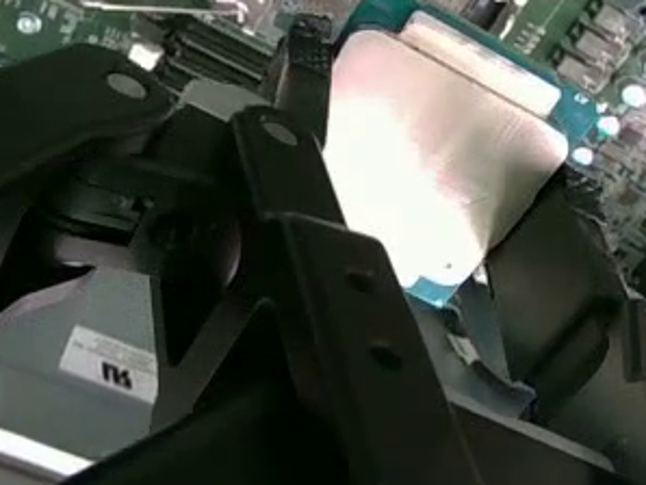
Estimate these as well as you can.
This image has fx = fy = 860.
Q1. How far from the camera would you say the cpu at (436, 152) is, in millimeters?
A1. 146 millimeters.

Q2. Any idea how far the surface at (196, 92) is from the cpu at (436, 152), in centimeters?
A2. 4.5 centimeters.

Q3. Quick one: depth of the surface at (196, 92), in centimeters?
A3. 12.0 centimeters.

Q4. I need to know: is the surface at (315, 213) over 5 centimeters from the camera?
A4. Yes.

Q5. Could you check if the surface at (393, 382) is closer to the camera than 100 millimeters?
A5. Yes.

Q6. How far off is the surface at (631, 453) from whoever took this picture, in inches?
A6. 3.6 inches.

